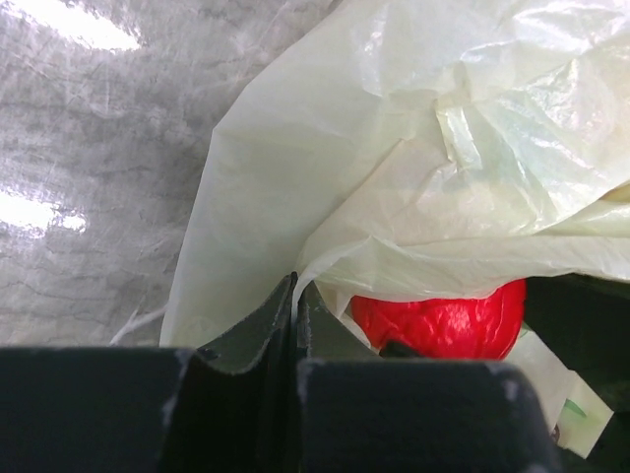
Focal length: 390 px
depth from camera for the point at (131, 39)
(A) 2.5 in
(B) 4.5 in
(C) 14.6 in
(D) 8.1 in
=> (B)
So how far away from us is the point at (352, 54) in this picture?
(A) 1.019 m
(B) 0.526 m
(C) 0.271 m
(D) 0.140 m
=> (D)
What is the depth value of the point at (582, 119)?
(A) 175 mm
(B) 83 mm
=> (A)
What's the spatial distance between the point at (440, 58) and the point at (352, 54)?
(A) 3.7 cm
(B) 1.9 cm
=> (A)
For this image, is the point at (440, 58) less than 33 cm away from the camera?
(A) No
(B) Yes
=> (B)
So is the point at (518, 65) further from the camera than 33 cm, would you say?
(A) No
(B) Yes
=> (A)
